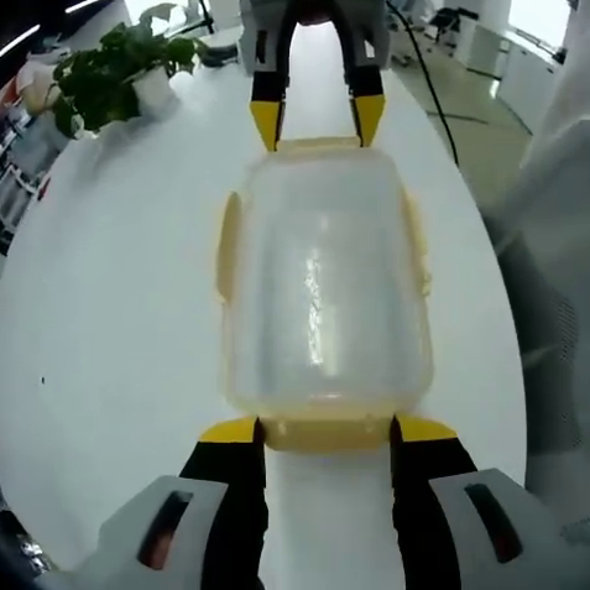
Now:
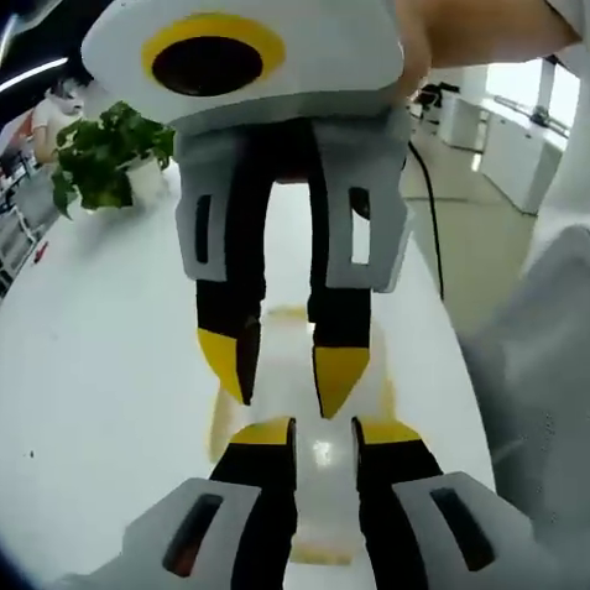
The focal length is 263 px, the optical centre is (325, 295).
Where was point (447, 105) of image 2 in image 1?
[465, 30]
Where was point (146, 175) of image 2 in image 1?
[153, 85]
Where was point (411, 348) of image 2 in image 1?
[436, 214]
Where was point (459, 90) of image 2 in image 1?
[479, 18]
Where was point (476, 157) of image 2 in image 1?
[495, 83]
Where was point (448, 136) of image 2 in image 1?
[465, 59]
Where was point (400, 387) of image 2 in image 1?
[427, 249]
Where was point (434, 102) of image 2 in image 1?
[451, 25]
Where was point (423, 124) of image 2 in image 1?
[439, 45]
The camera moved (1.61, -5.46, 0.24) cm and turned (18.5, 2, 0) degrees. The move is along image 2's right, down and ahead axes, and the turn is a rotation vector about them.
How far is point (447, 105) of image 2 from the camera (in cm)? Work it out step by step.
Match in image 1: (465, 30)
Lens distortion: too large to triangulate
Estimated depth ~ 245.6 cm
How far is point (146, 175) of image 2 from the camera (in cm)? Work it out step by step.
Match in image 1: (153, 85)
Lens distortion: too large to triangulate
Estimated depth ~ 40.7 cm
